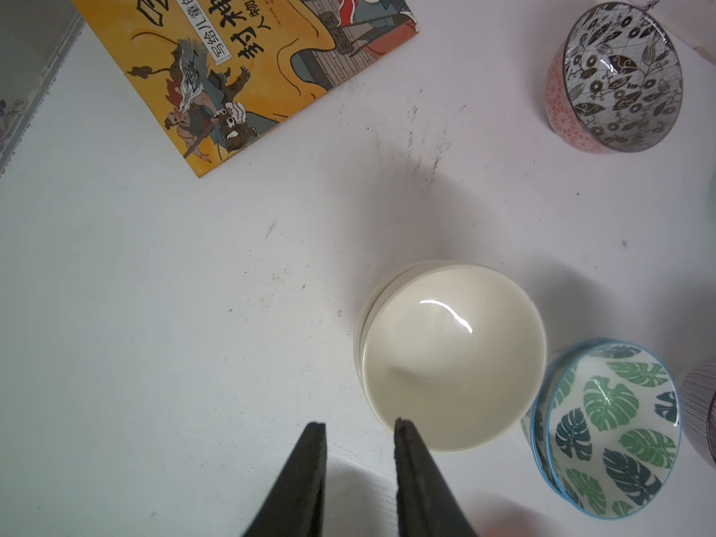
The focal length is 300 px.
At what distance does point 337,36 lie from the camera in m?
0.255

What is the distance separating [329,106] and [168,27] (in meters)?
0.128

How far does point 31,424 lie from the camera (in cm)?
22.1

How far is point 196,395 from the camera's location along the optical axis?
0.782 feet

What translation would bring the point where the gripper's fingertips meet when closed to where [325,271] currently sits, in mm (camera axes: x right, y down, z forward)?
(-29, -47, 160)

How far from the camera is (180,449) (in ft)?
0.774

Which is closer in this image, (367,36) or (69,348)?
(69,348)

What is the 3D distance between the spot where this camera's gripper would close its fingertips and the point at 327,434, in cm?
18.0

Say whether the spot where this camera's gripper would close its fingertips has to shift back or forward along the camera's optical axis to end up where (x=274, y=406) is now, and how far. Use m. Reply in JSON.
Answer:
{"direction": "forward", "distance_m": 0.152}

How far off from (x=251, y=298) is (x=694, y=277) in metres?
0.455

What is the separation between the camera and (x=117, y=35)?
216mm

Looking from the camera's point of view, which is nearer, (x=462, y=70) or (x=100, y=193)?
(x=100, y=193)

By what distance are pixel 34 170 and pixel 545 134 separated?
0.433 meters

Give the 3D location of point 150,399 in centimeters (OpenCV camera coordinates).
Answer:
(-15.9, 9.3, 23.3)

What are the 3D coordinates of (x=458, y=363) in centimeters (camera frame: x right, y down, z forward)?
(7.7, 6.8, 22.9)

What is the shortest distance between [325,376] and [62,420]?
0.630 feet

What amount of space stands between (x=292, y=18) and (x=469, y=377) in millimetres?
300

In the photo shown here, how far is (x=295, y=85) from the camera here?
0.250 meters

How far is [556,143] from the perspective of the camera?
296 millimetres

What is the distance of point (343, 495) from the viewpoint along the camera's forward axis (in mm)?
255

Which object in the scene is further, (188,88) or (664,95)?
(664,95)

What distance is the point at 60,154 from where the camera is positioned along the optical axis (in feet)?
0.742

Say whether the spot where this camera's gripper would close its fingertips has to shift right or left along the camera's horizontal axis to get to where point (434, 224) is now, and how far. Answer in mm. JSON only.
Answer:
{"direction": "right", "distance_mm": 68}

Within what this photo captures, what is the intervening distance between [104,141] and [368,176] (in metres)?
0.205

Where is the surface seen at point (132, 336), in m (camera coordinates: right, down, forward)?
(-0.171, 0.048, 0.232)
